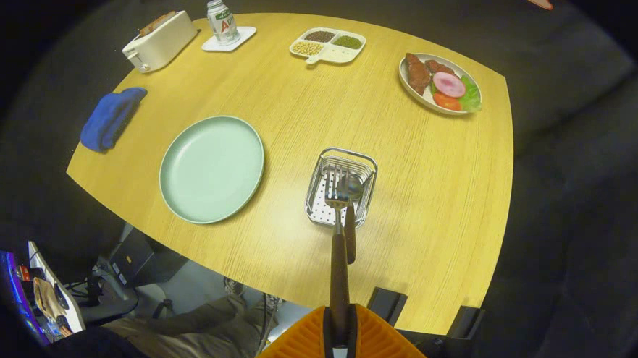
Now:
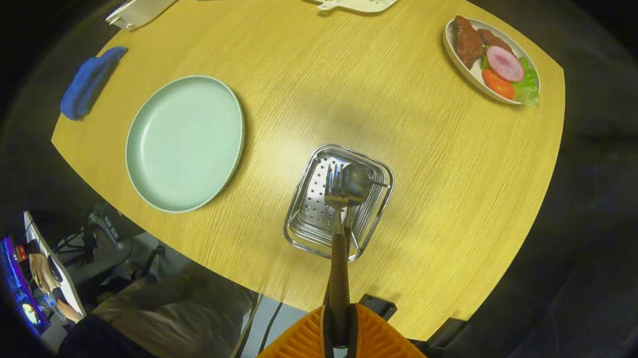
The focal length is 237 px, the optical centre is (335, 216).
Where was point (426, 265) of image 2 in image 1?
[424, 252]
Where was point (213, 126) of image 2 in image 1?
[237, 155]
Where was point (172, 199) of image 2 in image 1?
[201, 213]
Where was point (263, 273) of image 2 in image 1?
[281, 276]
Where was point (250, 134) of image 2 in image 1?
[267, 161]
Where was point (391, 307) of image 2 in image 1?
[401, 298]
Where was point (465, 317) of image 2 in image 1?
[476, 303]
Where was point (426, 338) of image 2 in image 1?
[445, 329]
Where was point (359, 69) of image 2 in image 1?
[341, 109]
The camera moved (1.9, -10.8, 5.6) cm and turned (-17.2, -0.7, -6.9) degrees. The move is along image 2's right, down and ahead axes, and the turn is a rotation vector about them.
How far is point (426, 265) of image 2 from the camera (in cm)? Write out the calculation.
Same point in image 1: (424, 252)
Lens distortion: too large to triangulate
Estimated depth ≈ 32.6 cm
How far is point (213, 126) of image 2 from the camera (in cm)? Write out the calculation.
Same point in image 1: (237, 155)
Lens distortion: too large to triangulate
Estimated depth ≈ 27.2 cm
